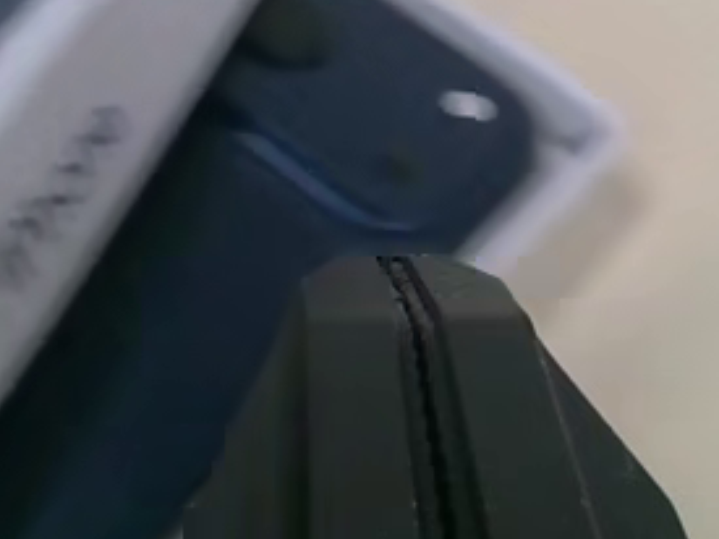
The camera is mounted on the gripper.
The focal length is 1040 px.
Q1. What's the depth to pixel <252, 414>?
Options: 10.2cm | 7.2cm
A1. 7.2cm

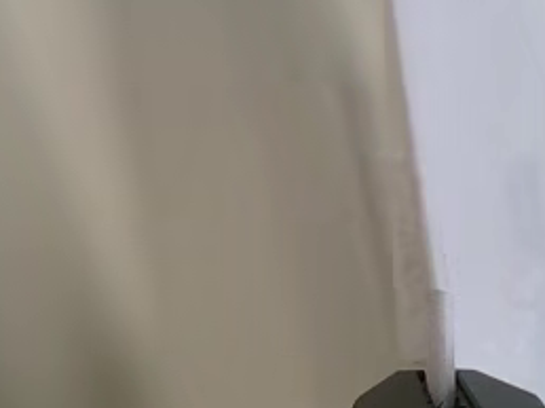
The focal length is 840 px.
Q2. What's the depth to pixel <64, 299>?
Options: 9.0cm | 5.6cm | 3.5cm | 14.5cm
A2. 14.5cm

